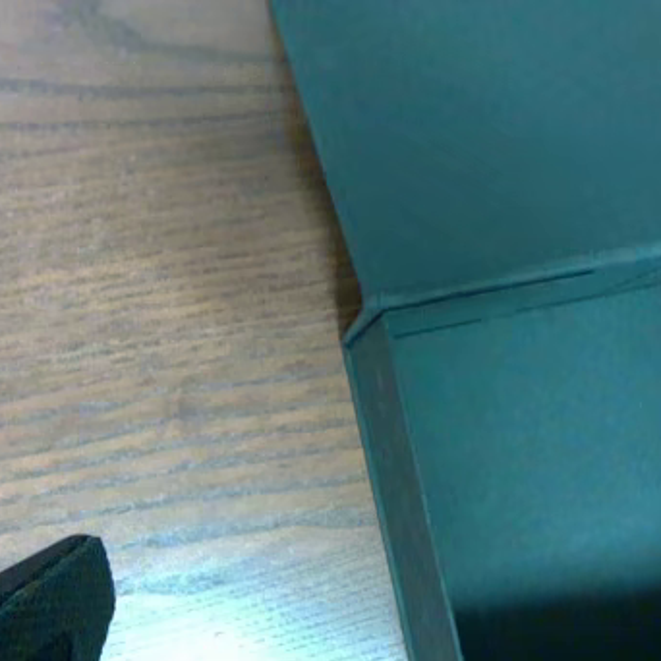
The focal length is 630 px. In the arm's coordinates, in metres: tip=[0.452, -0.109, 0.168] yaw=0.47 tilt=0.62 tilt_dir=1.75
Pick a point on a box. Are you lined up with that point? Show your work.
Box: at (631, 379)
Where the gripper would land if lowered vertically: (307, 481)
Error right in the picture ~ 0.151 m
Error up in the picture ~ 0.048 m
Picture right, in the arm's axes = (cos(yaw), sin(yaw)) = (cos(0.47), sin(0.47)) = (0.892, 0.453)
Picture up, in the arm's axes = (-sin(yaw), cos(yaw)) = (-0.453, 0.892)
Move = error right * picture right + error up * picture up = 0.151 * (0.892, 0.453) + 0.048 * (-0.453, 0.892) = (0.113, 0.111) m
Goal = tip + move = (0.452, -0.109) + (0.113, 0.111) = (0.565, 0.002) m
Distance to move = sqrt(0.113**2 + 0.111**2) = 0.158 m
Lined up (within 0.02 m)? 0.158 >= 0.02, so no
